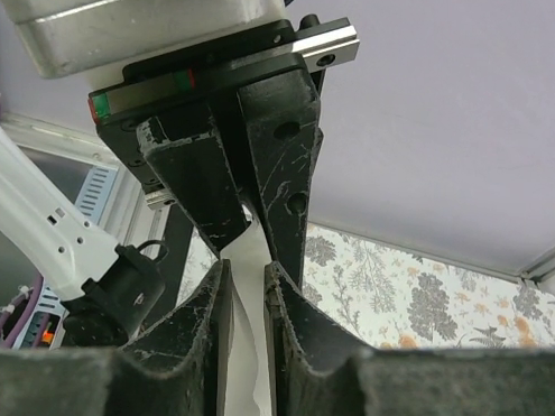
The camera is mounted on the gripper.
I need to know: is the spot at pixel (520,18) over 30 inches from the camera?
No.

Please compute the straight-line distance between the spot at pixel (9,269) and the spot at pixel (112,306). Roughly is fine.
8 inches.

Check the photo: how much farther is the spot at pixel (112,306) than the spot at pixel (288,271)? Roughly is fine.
9 inches.

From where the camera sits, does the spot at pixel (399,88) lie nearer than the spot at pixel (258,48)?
No.

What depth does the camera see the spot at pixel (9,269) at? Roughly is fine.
20 inches.

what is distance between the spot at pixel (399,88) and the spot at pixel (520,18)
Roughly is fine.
6 inches.

